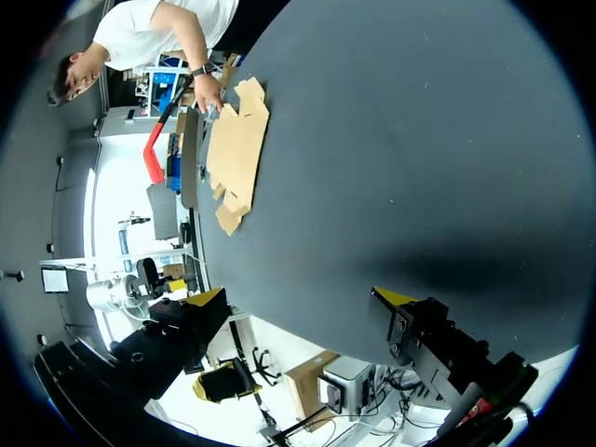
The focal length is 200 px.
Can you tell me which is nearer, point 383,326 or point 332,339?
point 383,326

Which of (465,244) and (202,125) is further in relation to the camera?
(202,125)

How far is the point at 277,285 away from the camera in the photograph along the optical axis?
30.9 centimetres

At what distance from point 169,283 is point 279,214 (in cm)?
33.2

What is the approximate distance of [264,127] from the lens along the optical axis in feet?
1.026

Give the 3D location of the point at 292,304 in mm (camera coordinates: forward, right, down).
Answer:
(279, -11, 121)

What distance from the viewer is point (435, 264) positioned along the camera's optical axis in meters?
0.125

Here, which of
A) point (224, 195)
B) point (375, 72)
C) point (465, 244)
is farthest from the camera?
point (224, 195)

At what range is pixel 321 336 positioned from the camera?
0.232m

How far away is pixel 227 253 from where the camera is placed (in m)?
0.515

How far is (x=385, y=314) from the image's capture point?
0.076 metres

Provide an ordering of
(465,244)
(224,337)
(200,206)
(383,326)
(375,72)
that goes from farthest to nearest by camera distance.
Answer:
1. (224,337)
2. (200,206)
3. (375,72)
4. (465,244)
5. (383,326)

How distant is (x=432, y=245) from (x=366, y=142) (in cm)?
11.0

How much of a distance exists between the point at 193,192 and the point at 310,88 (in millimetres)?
1945

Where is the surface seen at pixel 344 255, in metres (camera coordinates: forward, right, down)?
(0.199, 0.046, 0.033)

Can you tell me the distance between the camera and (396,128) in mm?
140

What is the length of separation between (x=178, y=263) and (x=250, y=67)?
1.754 metres

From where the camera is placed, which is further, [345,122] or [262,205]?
[262,205]

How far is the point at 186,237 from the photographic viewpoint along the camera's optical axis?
4.486 feet

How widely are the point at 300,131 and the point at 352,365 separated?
1.147 metres

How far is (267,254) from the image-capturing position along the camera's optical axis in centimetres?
32.8

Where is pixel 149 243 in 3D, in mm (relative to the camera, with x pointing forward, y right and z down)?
(2541, -2500, 321)
